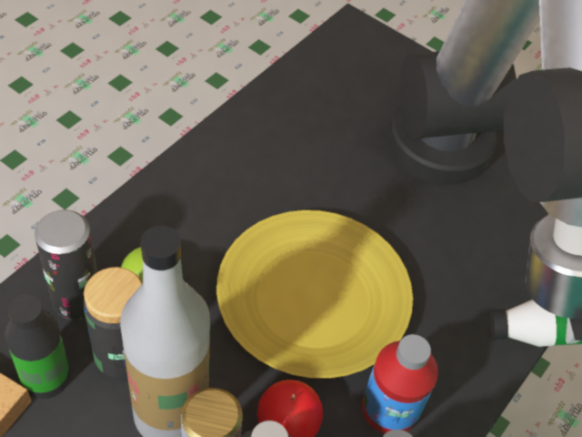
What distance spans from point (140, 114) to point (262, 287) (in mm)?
1335

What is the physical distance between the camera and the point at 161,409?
2.642 feet

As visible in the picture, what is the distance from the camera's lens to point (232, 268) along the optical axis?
3.232 ft

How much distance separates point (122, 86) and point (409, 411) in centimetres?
162.2

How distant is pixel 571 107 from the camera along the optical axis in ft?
2.101

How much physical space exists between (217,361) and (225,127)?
0.337m

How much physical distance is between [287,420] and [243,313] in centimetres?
15.4

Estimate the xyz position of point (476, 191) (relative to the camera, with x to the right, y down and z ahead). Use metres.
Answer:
(0.235, -0.034, 1.109)

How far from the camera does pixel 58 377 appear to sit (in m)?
0.876

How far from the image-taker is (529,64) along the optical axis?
2.471 m

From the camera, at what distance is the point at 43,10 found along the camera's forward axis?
95.90 inches

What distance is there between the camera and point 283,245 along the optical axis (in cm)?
102.3

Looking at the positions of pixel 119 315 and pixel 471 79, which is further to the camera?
pixel 471 79

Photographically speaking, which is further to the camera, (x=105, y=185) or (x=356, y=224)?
(x=105, y=185)

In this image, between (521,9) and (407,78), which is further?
(407,78)

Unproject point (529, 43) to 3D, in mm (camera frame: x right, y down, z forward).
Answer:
(688, -504, 2525)

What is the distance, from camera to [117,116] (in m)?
2.222
